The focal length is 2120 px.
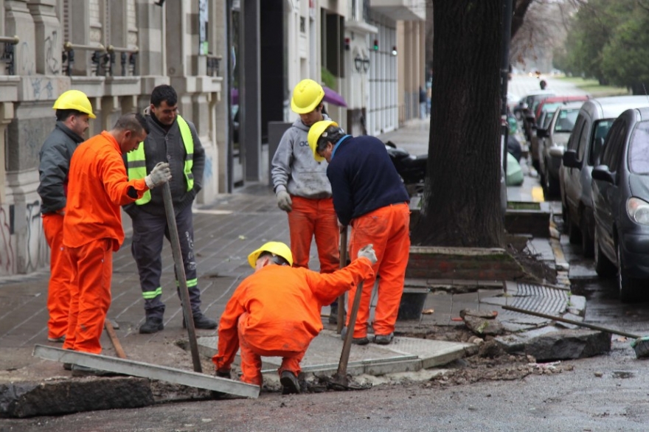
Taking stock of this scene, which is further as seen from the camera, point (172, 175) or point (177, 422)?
point (172, 175)

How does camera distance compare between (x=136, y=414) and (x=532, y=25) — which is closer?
(x=136, y=414)

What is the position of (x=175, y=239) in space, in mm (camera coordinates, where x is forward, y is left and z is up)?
(12918, 906, -142)

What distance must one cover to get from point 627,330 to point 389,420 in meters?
6.43

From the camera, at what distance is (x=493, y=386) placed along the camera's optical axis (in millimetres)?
13124

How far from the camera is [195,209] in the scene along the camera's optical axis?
3352cm

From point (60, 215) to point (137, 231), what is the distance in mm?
976

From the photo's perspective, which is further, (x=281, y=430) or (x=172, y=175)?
(x=172, y=175)

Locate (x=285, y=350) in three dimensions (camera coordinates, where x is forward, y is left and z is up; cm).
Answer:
(1242, 23, -79)

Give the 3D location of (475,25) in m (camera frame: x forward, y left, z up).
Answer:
(21.27, -1.51, 1.91)

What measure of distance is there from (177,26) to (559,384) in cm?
2091

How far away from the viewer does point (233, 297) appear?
1290 centimetres

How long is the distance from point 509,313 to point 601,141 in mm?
9065

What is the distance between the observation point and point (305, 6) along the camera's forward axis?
52.5 m

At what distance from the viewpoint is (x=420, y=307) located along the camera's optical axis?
1766 centimetres

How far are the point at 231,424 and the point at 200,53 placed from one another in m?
24.2

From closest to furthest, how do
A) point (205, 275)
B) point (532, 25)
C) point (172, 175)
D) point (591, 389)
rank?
point (591, 389)
point (172, 175)
point (205, 275)
point (532, 25)

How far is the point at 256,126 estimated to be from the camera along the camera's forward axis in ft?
141

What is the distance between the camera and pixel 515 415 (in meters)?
11.4

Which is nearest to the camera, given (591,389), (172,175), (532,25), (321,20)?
(591,389)

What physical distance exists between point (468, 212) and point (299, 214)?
497 centimetres

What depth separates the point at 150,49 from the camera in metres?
30.5

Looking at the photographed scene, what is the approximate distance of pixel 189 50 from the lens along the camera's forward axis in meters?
34.4
